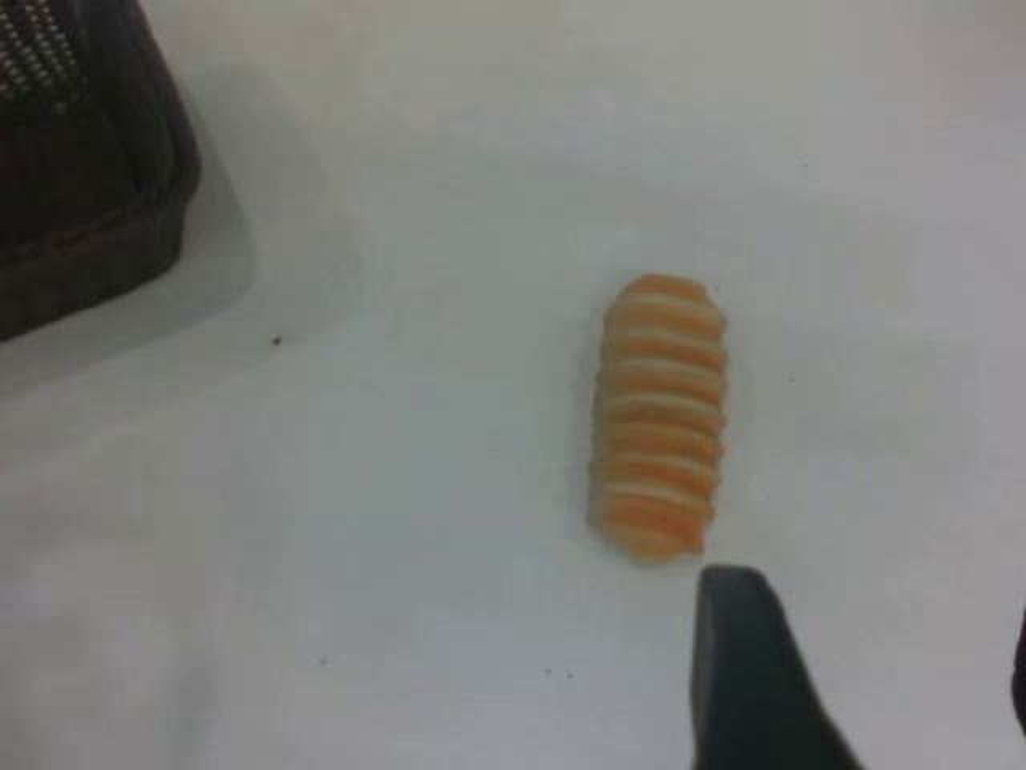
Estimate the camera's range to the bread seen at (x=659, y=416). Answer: It's about 46.7 centimeters away.
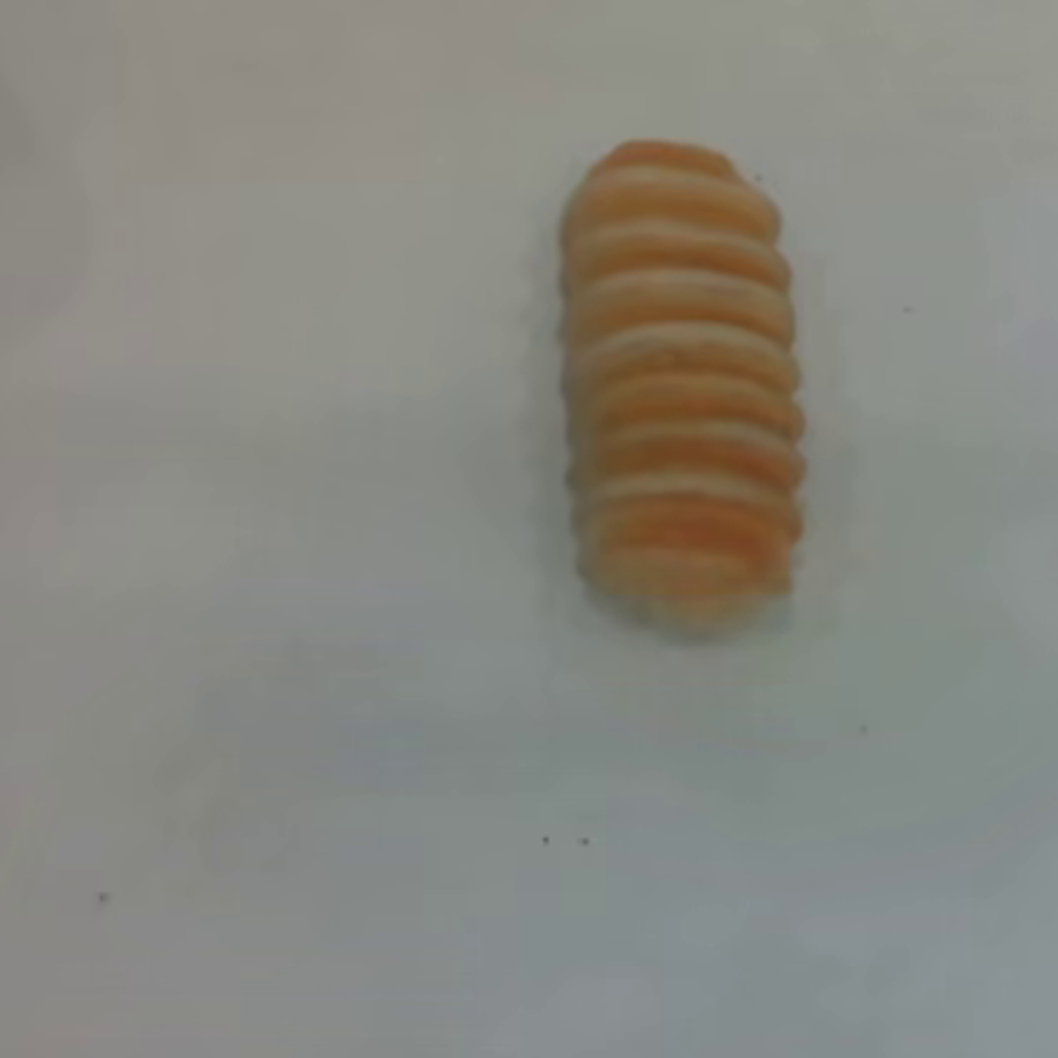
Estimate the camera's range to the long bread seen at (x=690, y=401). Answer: It's about 45.6 centimeters away.
